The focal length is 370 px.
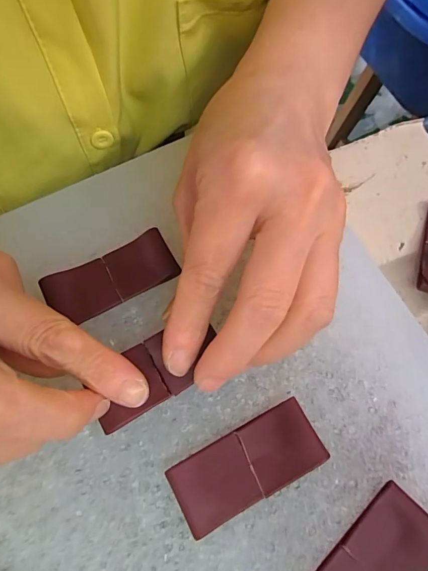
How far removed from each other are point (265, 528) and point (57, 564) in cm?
8.1

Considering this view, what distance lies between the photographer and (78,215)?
0.198m

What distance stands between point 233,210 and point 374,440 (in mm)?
110

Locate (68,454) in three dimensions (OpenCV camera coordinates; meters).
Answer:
(-0.060, 0.071, 0.150)

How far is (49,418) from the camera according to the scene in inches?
4.64

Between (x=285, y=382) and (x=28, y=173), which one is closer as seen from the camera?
(x=285, y=382)

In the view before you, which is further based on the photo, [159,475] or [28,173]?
[28,173]

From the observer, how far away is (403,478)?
0.142 metres

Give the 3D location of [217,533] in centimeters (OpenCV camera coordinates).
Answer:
(0.1, 9.6, 13.7)

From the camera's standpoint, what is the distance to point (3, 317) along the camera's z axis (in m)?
0.129

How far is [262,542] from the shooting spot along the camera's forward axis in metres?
0.135

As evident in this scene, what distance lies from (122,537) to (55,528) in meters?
0.027

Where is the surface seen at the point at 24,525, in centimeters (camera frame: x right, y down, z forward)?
(-7.5, 9.5, 14.0)

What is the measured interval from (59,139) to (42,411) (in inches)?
6.15

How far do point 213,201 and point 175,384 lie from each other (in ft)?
0.254

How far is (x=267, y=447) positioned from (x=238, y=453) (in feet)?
0.038

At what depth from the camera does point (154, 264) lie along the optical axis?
0.584 ft

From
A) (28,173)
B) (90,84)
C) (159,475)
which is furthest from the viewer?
(28,173)

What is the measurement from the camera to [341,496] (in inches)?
5.53

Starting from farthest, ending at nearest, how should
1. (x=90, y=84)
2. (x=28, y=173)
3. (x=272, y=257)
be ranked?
(x=28, y=173), (x=90, y=84), (x=272, y=257)

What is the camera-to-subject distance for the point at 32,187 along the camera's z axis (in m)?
0.232

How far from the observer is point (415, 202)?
0.710ft

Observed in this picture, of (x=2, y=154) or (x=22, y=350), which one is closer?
(x=22, y=350)
